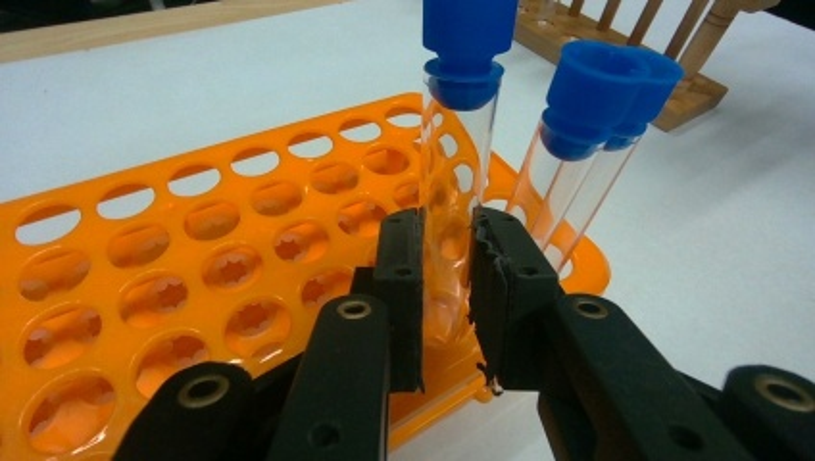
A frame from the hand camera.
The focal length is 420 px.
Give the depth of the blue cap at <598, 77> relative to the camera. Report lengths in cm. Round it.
7
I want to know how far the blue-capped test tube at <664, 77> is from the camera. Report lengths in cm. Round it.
9
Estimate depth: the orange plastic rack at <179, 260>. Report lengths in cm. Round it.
13
